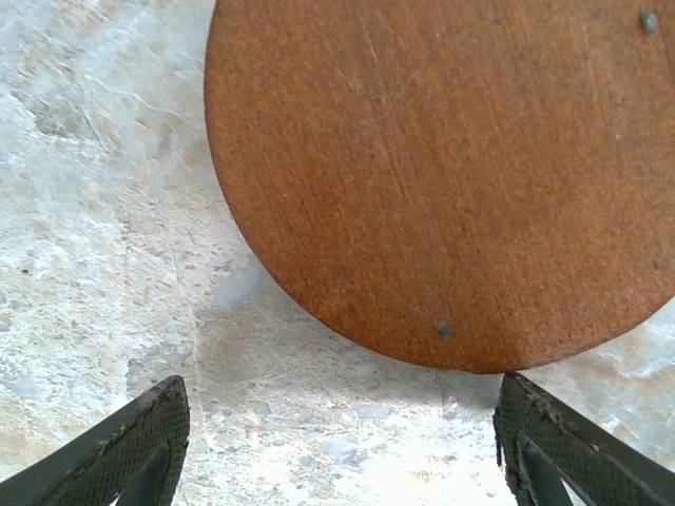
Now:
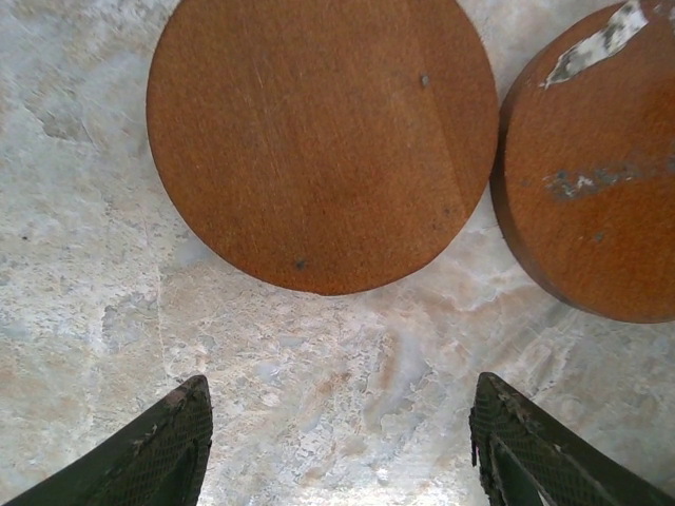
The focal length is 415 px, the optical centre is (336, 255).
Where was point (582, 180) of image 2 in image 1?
out of view
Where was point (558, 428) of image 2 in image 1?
on the gripper
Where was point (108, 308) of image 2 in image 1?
[131, 362]
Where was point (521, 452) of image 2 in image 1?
on the gripper
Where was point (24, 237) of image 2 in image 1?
[24, 270]
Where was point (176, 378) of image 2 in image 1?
[222, 454]
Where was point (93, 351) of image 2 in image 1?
hidden
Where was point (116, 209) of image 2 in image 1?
[135, 232]
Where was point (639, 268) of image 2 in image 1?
out of view
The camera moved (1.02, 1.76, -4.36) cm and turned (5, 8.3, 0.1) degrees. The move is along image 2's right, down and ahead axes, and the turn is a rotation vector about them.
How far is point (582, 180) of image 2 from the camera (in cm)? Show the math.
Same point in image 1: out of view, so can't triangulate
Depth by eye: about 13.6 cm
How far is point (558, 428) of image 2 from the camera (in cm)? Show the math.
Same point in image 1: it moves with the camera, so can't triangulate
Depth by eye: about 6.7 cm
